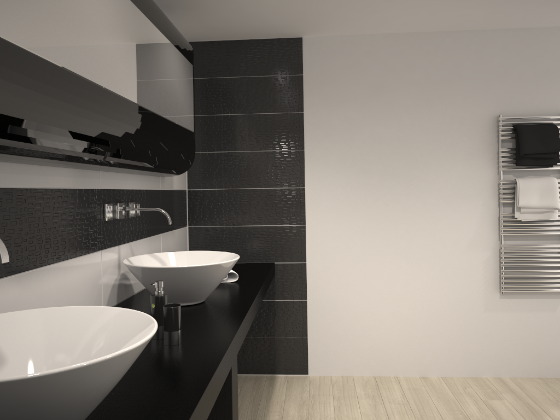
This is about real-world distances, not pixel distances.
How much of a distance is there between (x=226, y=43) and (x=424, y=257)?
217 centimetres

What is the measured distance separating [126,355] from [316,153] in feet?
9.02

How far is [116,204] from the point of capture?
2357 mm

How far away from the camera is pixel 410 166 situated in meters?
3.56

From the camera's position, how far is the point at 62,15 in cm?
136

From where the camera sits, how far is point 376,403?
123 inches

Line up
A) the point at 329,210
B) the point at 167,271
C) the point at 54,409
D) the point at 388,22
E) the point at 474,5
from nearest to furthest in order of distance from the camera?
the point at 54,409 → the point at 167,271 → the point at 474,5 → the point at 388,22 → the point at 329,210

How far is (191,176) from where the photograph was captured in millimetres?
3669

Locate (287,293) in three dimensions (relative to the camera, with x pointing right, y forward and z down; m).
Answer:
(0.06, 3.62, 0.75)

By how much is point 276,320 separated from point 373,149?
57.9 inches

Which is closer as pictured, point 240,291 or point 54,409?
point 54,409

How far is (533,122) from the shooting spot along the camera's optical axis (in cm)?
346

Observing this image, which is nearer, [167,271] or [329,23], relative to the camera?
[167,271]

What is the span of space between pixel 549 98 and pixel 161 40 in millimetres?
2777

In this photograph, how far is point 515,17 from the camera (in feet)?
10.8

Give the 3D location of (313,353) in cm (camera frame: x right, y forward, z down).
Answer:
(25, 362, 119)

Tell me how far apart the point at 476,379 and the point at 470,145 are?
1689 millimetres

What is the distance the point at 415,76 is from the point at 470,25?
1.63ft

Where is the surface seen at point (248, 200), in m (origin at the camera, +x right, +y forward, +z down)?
(-0.24, 3.64, 0.05)

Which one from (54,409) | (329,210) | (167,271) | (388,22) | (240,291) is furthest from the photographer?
(329,210)

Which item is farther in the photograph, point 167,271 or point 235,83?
point 235,83

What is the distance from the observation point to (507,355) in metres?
3.52

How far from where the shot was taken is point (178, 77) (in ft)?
8.31
